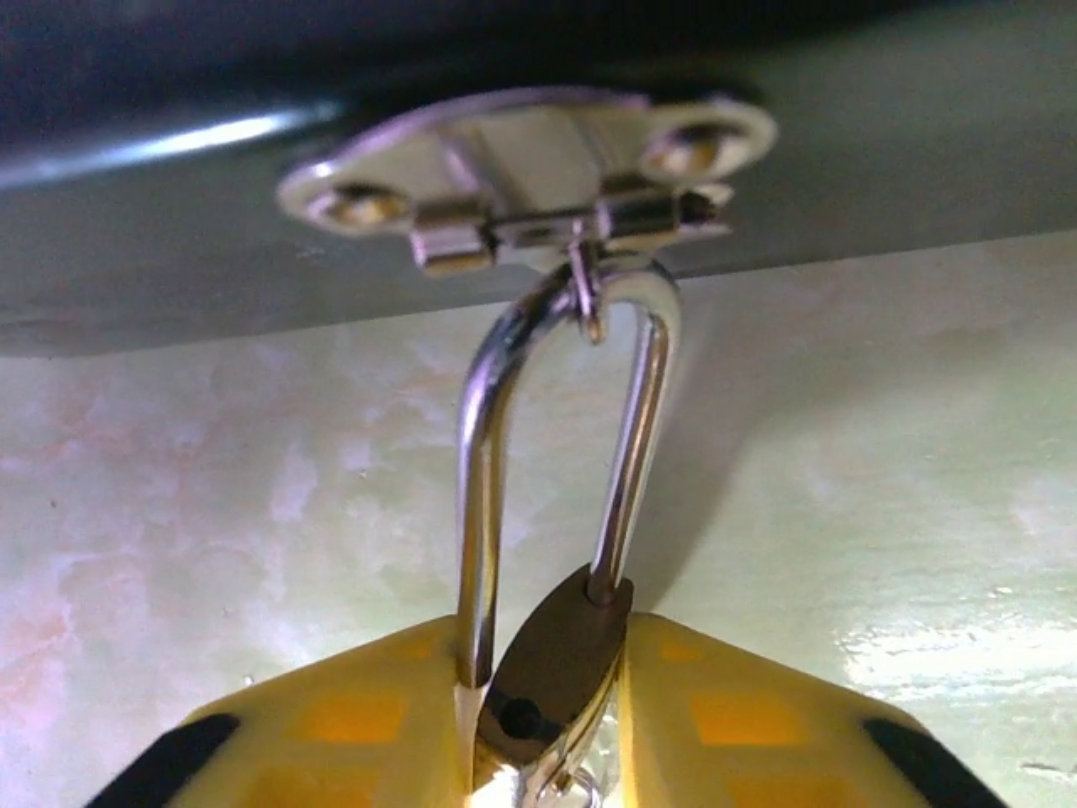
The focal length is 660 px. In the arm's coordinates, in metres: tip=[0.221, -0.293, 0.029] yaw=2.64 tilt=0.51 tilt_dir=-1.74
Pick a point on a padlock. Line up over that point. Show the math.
Padlock: pixel (556, 674)
Where the gripper would land: (546, 610)
Gap right in the image ≈ 0.003 m
Gap up in the image ≈ -0.007 m
Image right, in the arm's axes = (cos(yaw), sin(yaw)) = (cos(2.64), sin(2.64)) = (-0.877, 0.481)
Image up, in the arm's axes = (-sin(yaw), cos(yaw)) = (-0.481, -0.877)
Move = gap right · image right + gap up · image up = 0.003 · (-0.877, 0.481) + (-0.007) · (-0.481, -0.877) = (0.001, 0.008) m
Target = tip + move = (0.221, -0.293) + (0.001, 0.008) = (0.222, -0.285) m
Length of the move = √(0.001² + 0.008²) = 0.008 m
Lined up before moving (within 0.02 m)? 0.008 < 0.02, so yes
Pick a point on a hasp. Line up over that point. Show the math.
Hasp: pixel (522, 162)
Where the gripper would land: (546, 610)
Gap right in the image ≈ 0.006 m (measured parallel to the ground, though from here the point appears left of the landing spot)
Gap up in the image ≈ 0.049 m
Image right, in the arm's axes = (cos(yaw), sin(yaw)) = (cos(2.64), sin(2.64)) = (-0.877, 0.481)
Image up, in the arm's axes = (-sin(yaw), cos(yaw)) = (-0.481, -0.877)
Move = gap right · image right + gap up · image up = 0.006 · (-0.877, 0.481) + 0.049 · (-0.481, -0.877) = (-0.029, -0.040) m
Target = tip + move = (0.221, -0.293) + (-0.029, -0.040) = (0.192, -0.333) m
Length of the move = √((-0.029)² + (-0.040)²) = 0.049 m
Lined up before moving (within 0.02 m)? 0.049 ≥ 0.02, so no
